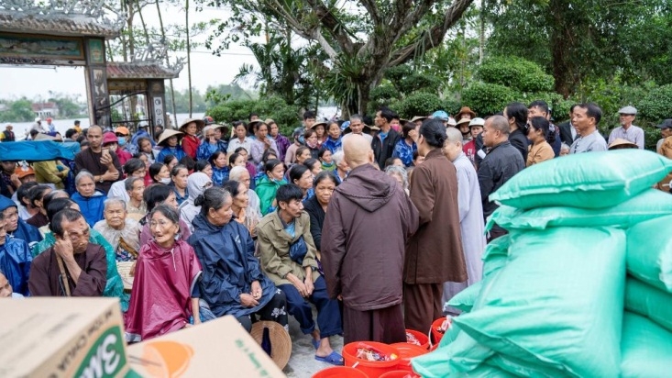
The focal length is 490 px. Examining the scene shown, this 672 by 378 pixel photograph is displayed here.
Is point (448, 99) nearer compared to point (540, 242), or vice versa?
point (540, 242)

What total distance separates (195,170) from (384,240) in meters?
2.90

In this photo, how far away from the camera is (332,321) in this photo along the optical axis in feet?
11.8

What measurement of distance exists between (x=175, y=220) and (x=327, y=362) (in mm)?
1495

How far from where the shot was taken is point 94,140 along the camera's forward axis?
570 centimetres

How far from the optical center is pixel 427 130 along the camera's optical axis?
3.36 metres

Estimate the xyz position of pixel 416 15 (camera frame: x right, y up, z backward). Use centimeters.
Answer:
(163, 350, -985)

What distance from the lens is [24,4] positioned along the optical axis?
10.0m

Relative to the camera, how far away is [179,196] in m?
4.69

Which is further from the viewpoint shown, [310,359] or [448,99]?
[448,99]

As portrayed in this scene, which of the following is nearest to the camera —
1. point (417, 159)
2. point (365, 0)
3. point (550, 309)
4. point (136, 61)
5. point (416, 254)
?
point (550, 309)

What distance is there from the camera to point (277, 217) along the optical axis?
3.75 m

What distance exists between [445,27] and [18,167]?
8.13 m

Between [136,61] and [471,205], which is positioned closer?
[471,205]

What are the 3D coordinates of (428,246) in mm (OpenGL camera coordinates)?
(641, -397, -3381)

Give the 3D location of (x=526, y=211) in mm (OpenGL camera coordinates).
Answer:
(661, -78, -1692)

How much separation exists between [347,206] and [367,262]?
13.8 inches

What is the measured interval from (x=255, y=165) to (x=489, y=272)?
5.03 m

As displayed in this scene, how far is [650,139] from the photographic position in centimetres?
852

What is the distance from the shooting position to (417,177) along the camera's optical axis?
330 centimetres

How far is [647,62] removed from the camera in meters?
11.3

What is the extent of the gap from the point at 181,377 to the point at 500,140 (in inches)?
134

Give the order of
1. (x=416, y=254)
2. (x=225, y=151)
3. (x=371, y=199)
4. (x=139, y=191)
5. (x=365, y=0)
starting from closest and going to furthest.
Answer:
(x=371, y=199) → (x=416, y=254) → (x=139, y=191) → (x=225, y=151) → (x=365, y=0)
